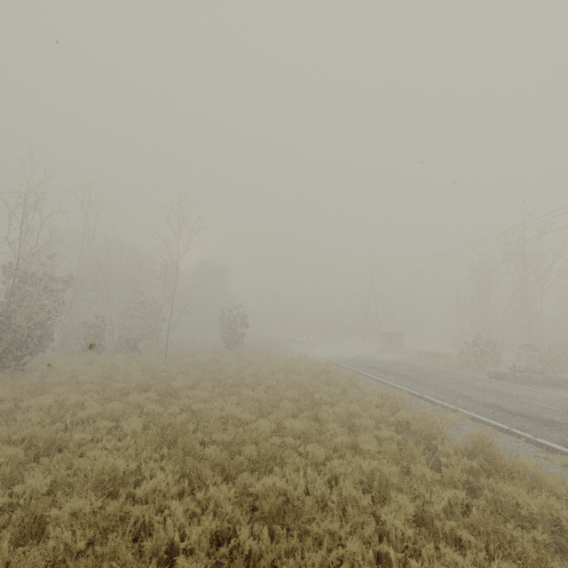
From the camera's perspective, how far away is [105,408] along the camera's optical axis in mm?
8398

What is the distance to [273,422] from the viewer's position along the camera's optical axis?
8.20 metres

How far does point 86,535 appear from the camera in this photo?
3961 mm

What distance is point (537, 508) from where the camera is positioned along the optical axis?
434 centimetres

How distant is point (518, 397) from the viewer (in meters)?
12.5

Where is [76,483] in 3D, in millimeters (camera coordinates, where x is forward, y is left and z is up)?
(4961, 3620, -3480)

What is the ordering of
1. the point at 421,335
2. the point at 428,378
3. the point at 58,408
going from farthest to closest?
the point at 421,335 → the point at 428,378 → the point at 58,408

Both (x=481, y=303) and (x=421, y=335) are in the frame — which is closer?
(x=481, y=303)

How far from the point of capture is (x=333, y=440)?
696 cm

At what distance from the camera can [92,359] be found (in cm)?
1897

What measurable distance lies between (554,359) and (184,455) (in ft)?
78.1

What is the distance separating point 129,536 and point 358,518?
11.1 feet

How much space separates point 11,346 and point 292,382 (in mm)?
14051

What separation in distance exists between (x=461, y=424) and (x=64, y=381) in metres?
16.1

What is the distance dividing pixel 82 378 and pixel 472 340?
88.1 ft

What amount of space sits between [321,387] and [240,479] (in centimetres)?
913

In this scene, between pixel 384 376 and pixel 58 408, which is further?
pixel 384 376

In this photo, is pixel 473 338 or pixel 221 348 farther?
pixel 221 348

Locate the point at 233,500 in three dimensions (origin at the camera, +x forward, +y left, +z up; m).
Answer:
(4.50, 0.79, -3.42)

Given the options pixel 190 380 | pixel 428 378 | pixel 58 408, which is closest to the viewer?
pixel 58 408
